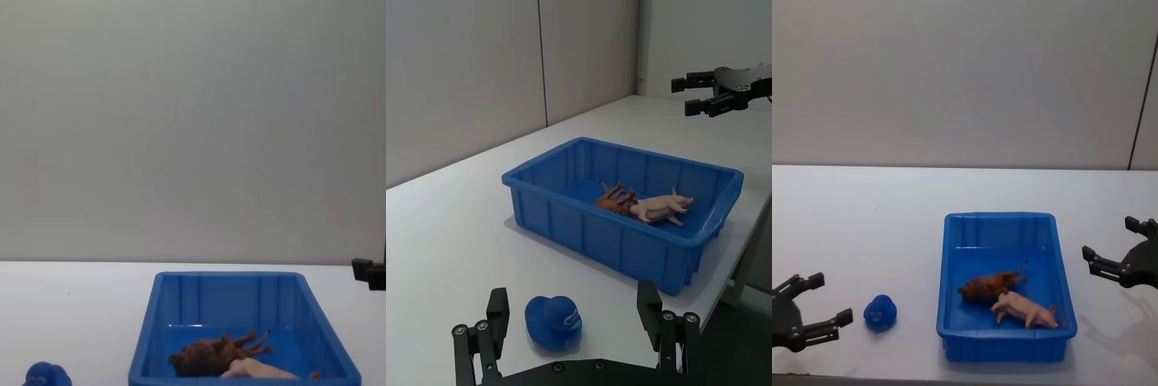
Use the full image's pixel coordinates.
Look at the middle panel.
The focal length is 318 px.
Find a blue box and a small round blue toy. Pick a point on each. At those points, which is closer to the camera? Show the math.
Blue box: pixel (538, 187), depth ≈ 35.7 cm
Small round blue toy: pixel (552, 322), depth ≈ 24.5 cm
Comparison: 24.5 < 35.7
Closer: small round blue toy
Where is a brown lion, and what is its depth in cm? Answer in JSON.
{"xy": [612, 200], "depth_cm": 39.0}
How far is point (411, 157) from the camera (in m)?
0.547
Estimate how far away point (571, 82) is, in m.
0.823
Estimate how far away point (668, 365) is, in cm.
13.8
